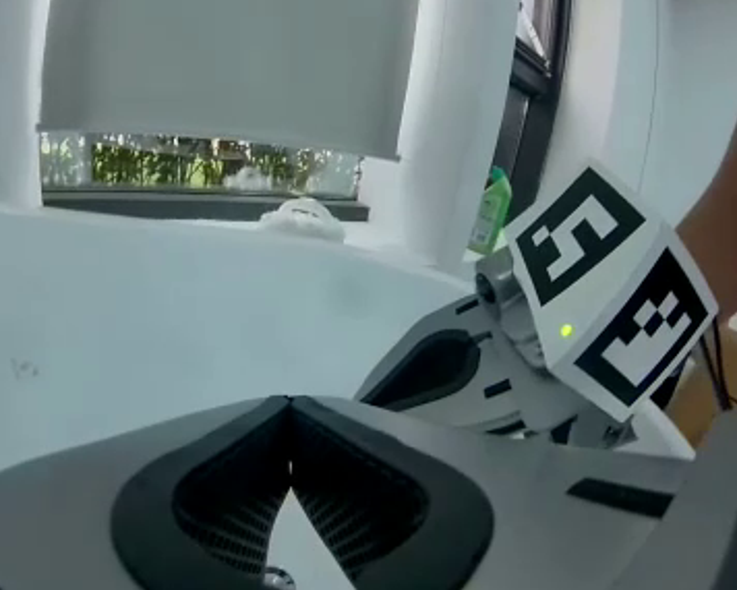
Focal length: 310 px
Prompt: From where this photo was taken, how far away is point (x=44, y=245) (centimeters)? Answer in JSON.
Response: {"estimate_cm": 20.4}

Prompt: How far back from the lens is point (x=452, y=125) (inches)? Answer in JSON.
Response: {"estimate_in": 23.4}

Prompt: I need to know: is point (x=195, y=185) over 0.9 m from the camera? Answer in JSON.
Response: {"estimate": false}

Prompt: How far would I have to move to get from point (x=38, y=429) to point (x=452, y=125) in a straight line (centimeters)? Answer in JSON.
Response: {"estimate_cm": 85.3}

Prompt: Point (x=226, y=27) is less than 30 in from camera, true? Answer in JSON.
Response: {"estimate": true}

